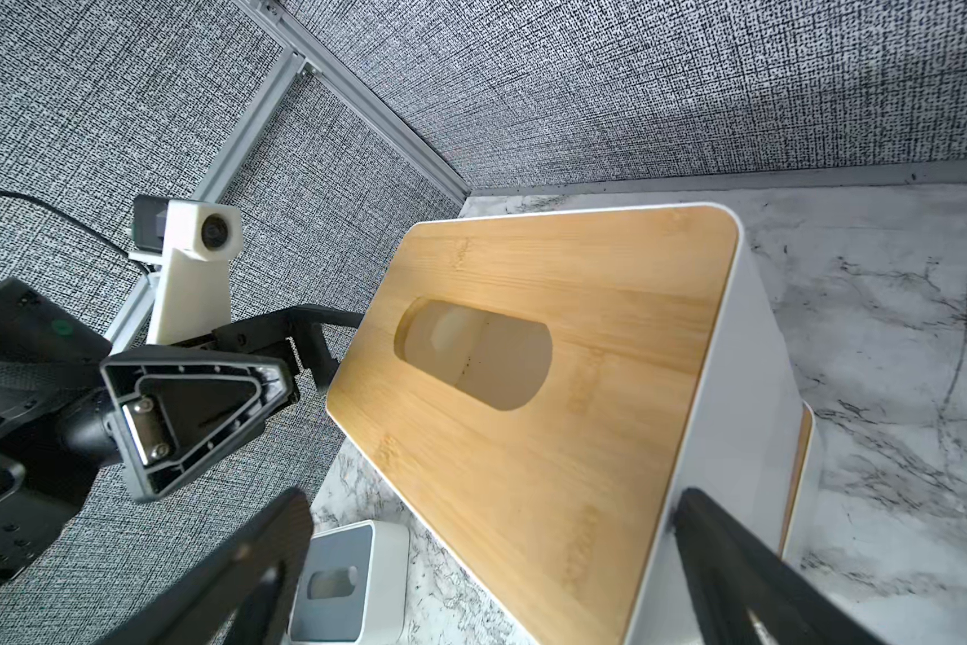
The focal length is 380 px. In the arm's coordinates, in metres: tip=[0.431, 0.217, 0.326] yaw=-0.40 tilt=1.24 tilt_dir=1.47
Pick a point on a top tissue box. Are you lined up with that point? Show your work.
Top tissue box: pixel (550, 441)
Going straight down, the gripper lands at: (547, 530)
Offset right in the image ≈ 0.004 m
Offset up in the image ≈ 0.022 m
Image right, in the arm's axes = (cos(yaw), sin(yaw)) = (cos(-0.40), sin(-0.40)) = (0.921, -0.389)
Image up, in the arm's axes = (-sin(yaw), cos(yaw)) = (0.389, 0.921)
Move = offset right * image right + offset up * image up = 0.004 * (0.921, -0.389) + 0.022 * (0.389, 0.921) = (0.012, 0.019) m
Target = tip + move = (0.431, 0.217) + (0.012, 0.019) = (0.443, 0.236) m
Length of the move = sqrt(0.012^2 + 0.019^2) = 0.022 m
Lined up (within 0.02 m)? 0.022 >= 0.02, so no
